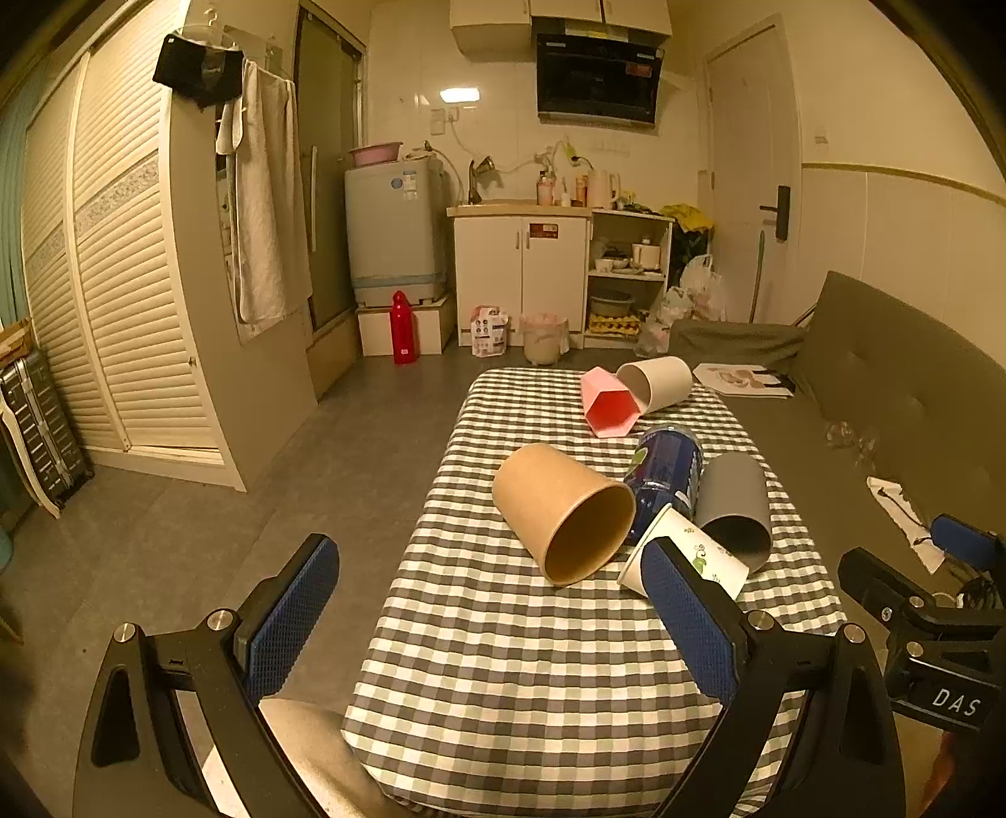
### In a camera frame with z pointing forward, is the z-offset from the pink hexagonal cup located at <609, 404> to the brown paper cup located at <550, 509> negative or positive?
negative

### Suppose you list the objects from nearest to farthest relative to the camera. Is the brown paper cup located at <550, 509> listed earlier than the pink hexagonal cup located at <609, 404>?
yes

